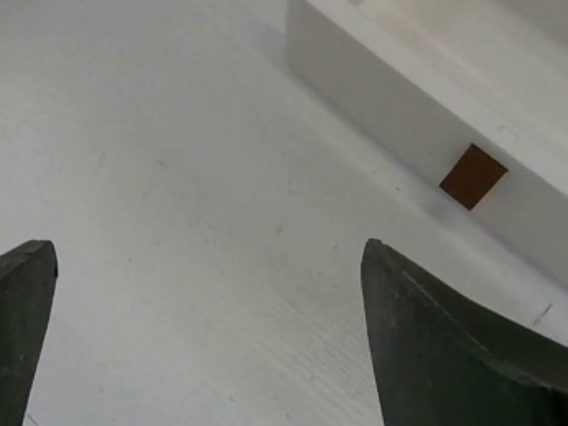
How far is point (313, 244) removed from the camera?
1.144 ft

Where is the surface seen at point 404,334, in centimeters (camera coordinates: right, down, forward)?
(2.1, 2.1, 11.6)

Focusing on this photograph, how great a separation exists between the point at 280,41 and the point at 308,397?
0.20 metres

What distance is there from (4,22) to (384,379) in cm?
35.3

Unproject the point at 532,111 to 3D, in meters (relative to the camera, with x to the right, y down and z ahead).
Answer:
(0.140, -0.058, 0.372)

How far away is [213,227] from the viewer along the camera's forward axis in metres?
0.35

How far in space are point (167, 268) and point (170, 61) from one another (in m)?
0.13

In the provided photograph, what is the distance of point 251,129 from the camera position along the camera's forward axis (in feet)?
1.21

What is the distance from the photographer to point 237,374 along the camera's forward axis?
327mm

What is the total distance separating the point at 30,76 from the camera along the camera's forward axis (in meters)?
0.37

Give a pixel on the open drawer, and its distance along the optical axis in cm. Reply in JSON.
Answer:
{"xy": [381, 87], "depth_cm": 32.0}

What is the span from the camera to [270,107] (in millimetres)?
372

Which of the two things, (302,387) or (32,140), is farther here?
(32,140)

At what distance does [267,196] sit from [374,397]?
0.12 m

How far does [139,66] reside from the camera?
1.239ft

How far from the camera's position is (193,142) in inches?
14.33

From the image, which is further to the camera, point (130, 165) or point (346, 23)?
point (130, 165)

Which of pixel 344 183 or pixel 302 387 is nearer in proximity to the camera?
pixel 302 387
